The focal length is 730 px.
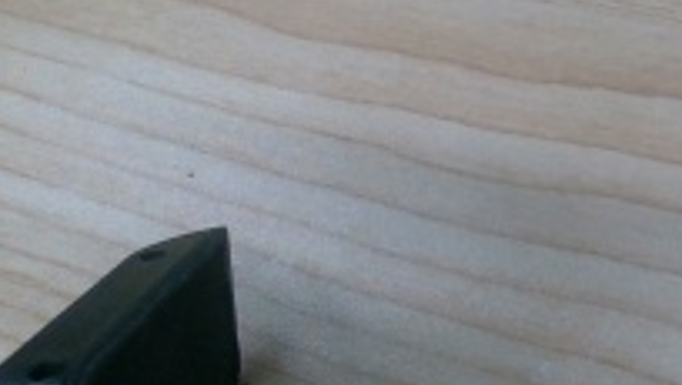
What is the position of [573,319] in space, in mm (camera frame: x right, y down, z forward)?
(34, 18, 100)

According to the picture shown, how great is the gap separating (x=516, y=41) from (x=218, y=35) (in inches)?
2.12

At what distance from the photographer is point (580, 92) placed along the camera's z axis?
0.397ft

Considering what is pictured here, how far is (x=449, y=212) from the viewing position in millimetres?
112

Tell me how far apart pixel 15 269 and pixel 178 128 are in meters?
0.033

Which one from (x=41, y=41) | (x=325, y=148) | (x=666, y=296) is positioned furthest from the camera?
(x=41, y=41)

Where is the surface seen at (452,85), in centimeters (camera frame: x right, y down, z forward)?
(2.0, -1.8, 12.5)

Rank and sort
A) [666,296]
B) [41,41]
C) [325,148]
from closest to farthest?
1. [666,296]
2. [325,148]
3. [41,41]

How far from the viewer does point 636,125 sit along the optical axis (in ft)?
0.381

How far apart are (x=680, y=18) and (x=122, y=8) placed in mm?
103

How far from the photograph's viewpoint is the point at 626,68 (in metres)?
0.122

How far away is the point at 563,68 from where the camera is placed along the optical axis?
0.124 m

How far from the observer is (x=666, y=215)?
0.107 m

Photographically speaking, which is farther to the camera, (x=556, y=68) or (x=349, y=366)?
(x=556, y=68)

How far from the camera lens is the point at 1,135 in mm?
132

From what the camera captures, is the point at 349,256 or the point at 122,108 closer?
the point at 349,256

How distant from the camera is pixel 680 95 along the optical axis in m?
0.118

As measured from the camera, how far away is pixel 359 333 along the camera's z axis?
104mm

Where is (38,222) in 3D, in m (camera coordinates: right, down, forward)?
(-0.047, 0.005, 0.122)

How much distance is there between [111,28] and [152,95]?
0.019m

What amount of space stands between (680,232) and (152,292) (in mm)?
76

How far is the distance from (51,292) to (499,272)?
0.220 feet
